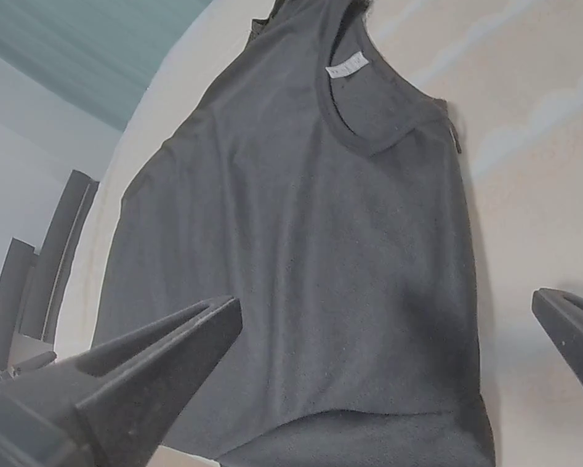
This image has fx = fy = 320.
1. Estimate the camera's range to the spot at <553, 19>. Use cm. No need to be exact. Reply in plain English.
Looking through the camera, the spot at <553, 19> is about 10 centimeters away.
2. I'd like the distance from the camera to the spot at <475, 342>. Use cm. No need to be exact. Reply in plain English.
The camera sees the spot at <475, 342> at a depth of 11 centimeters.
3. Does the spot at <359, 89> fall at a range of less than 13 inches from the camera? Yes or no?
Yes.
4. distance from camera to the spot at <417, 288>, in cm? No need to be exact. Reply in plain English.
The estimated depth of the spot at <417, 288> from the camera is 13 centimeters.
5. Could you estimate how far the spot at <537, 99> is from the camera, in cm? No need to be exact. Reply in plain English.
The spot at <537, 99> is at a depth of 11 centimeters.
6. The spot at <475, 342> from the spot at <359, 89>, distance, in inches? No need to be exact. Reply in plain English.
The distance of the spot at <475, 342> from the spot at <359, 89> is about 7 inches.
